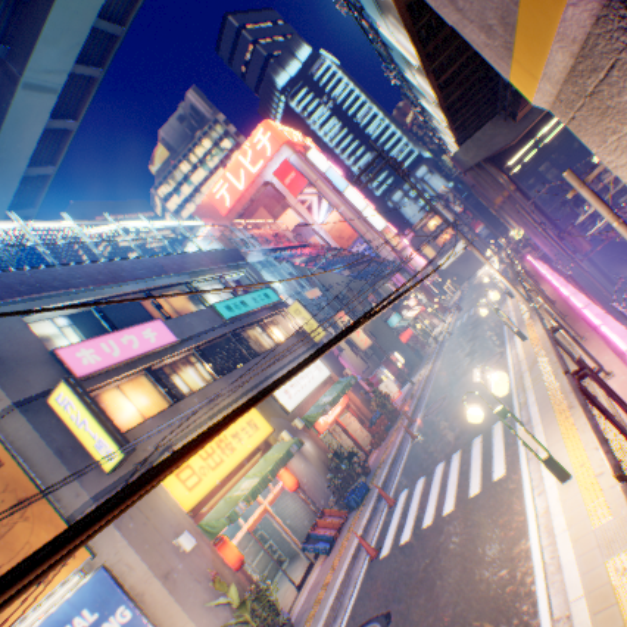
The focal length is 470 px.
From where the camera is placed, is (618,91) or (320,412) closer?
(618,91)

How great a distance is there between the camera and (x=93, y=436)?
1209 cm

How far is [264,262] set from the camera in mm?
31974

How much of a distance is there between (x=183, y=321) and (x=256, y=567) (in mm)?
9495

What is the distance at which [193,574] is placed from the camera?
11803mm

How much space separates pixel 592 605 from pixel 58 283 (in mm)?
15912

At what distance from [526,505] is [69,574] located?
9.82 meters

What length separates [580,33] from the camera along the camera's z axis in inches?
107

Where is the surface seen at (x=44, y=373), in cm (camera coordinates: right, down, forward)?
(-716, 159, 1294)

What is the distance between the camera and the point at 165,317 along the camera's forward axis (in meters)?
19.2

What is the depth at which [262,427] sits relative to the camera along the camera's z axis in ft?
58.2

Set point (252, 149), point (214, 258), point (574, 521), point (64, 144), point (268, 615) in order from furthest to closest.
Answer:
point (252, 149), point (64, 144), point (214, 258), point (268, 615), point (574, 521)

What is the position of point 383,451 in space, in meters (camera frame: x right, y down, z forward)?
(3.12, 6.05, 20.66)

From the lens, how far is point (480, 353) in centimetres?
2282

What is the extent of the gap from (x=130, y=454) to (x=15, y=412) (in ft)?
9.41

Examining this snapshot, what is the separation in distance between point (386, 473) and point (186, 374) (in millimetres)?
8285

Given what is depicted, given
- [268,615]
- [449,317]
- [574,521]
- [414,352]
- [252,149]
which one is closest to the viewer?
[574,521]

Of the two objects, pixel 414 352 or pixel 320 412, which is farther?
pixel 414 352

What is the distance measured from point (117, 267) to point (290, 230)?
4081cm

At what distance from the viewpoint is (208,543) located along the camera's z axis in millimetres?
12677

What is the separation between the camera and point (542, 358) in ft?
47.1

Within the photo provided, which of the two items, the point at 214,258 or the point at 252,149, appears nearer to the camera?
the point at 214,258

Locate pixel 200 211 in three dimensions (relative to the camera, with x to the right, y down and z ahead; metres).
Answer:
(-15.22, -13.98, 64.87)
